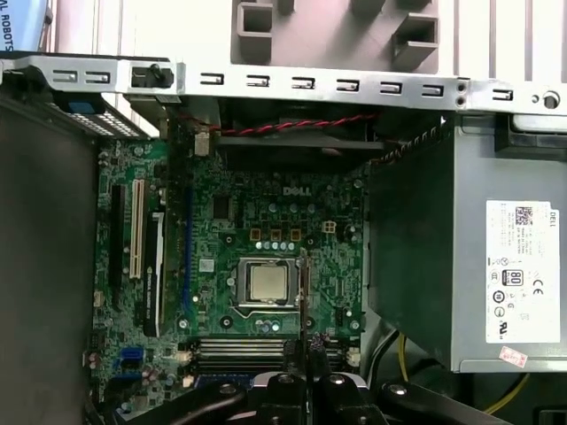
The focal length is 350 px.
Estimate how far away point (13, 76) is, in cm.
17.7
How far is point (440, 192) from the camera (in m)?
0.205
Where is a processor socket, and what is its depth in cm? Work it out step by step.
Location: (268, 281)
Opposite edges: (267, 258), (267, 307)
Size in the image = 307 - 258 = 49 px
Physical size ≈ 4.5 cm
Depth = focal length * physical size / size in the image = 350 * 4.5 / 49 = 32.1 cm
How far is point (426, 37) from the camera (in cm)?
31.3
